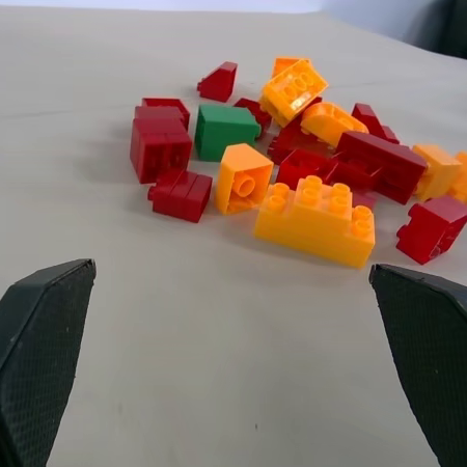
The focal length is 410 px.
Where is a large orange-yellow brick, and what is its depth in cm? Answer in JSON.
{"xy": [294, 88], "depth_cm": 30.6}
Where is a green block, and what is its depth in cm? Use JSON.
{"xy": [222, 127], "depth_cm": 27.9}
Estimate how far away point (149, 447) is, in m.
0.125
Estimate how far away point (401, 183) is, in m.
0.274
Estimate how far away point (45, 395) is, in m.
0.071
